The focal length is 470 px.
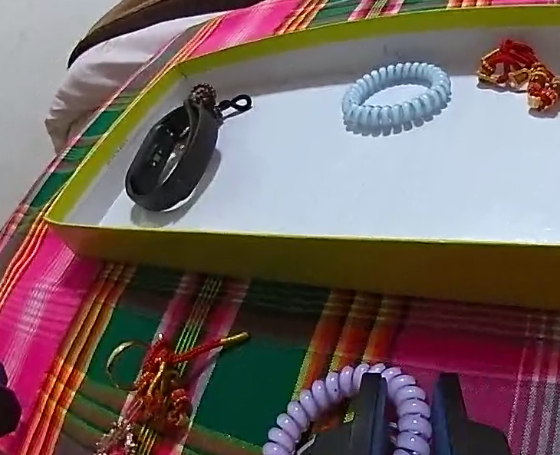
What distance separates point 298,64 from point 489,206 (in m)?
0.161

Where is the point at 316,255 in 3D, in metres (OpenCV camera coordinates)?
(0.011, 0.009, 0.149)

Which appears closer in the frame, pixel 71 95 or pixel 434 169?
pixel 434 169

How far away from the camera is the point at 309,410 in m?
0.133

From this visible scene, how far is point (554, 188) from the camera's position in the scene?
150 mm

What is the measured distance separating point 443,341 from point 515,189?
0.216ft

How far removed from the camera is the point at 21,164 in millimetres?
1343

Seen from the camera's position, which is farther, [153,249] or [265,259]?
[153,249]

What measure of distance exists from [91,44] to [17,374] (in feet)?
2.348

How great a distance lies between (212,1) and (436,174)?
57.0 centimetres

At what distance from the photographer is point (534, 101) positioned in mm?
177

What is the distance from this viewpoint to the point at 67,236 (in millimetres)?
241

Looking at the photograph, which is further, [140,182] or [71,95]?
[71,95]

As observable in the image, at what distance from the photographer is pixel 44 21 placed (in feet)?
4.386

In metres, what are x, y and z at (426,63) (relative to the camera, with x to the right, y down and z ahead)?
(0.073, -0.088, 0.232)

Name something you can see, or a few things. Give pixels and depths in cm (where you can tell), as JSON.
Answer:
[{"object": "pale blue coil tie", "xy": [397, 95]}, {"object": "purple coil tie", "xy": [412, 426]}, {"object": "yellow-green tray", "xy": [347, 258], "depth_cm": 14.3}, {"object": "black band", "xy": [172, 159]}, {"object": "red tassel charm", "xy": [163, 381], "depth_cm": 15.9}, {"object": "red-gold charm", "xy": [522, 68], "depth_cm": 19.3}]

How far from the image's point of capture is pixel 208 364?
0.171m

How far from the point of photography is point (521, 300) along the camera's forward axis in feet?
0.408
